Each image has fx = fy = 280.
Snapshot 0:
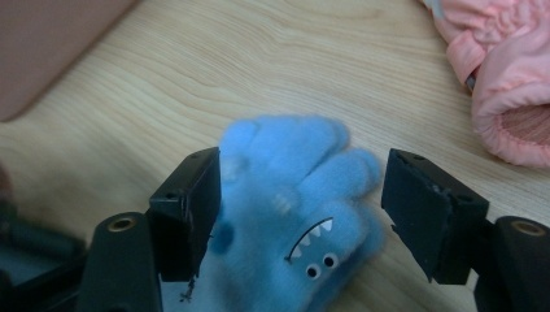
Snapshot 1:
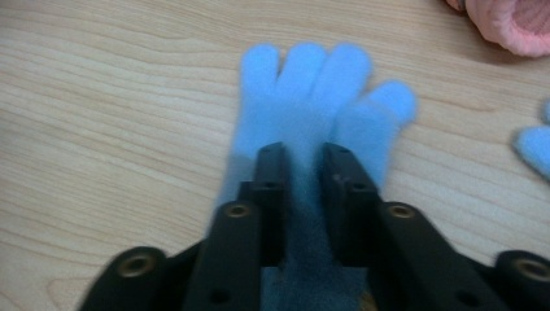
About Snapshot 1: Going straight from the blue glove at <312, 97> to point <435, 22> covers 3.8 inches.
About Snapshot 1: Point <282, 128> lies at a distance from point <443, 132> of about 2.9 inches.
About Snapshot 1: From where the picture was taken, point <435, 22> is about 5.8 inches away.
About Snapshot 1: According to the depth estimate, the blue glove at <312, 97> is 4.2 inches from the camera.
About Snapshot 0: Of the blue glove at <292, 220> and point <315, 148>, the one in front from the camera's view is the blue glove at <292, 220>.
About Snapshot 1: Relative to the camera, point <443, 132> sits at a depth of 4.8 inches.
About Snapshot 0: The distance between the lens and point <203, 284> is 4.1 inches.
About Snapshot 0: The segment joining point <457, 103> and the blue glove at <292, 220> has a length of 4.0 inches.
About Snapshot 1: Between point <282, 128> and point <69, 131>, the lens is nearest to point <282, 128>.
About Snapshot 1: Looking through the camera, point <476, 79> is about 5.2 inches away.
